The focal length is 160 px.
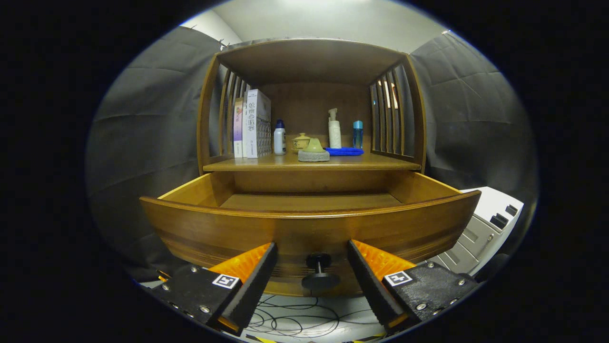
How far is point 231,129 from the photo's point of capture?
0.43m

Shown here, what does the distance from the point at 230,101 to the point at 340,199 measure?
48.1 cm

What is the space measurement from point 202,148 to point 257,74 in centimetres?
38.5

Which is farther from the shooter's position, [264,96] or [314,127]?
[314,127]

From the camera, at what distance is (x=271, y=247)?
4.96 inches

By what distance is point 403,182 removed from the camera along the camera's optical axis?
35.2 cm

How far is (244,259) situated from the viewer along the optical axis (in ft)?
0.33

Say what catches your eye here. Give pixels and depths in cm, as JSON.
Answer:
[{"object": "blue cap", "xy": [279, 124], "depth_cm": 48.8}, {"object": "yellow pot", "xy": [301, 142], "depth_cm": 51.2}, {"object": "blue cloth", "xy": [345, 151], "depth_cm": 48.4}, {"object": "blue bottle", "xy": [358, 134], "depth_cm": 52.8}, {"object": "white pump bottle", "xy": [334, 129], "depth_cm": 53.1}, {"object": "countertop", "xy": [311, 163], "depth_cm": 32.3}]

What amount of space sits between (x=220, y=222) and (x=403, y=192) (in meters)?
0.40

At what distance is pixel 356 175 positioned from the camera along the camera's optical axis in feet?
1.43

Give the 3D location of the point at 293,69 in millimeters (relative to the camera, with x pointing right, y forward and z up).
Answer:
(-55, 418, 438)

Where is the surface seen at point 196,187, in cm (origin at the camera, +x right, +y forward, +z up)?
(-23.2, 26.1, -2.4)

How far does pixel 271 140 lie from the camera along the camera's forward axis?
1.939 ft

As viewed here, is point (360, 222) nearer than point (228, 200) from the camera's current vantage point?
Yes

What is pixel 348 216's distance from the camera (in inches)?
5.24

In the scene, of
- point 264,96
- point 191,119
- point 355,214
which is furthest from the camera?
point 191,119

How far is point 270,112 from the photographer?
0.55 meters

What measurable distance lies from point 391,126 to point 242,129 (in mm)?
483
